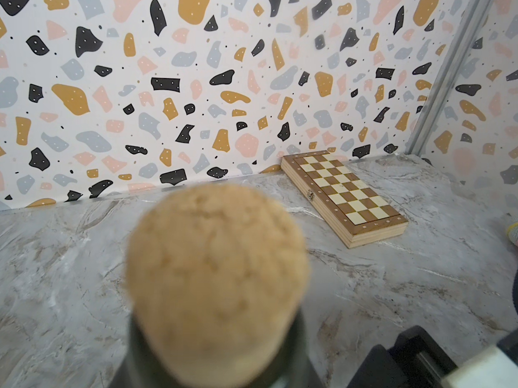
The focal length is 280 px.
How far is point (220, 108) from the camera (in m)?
0.569
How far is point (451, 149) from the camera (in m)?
0.708
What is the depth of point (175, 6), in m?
0.455
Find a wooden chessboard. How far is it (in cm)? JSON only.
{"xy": [360, 216], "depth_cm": 50.0}
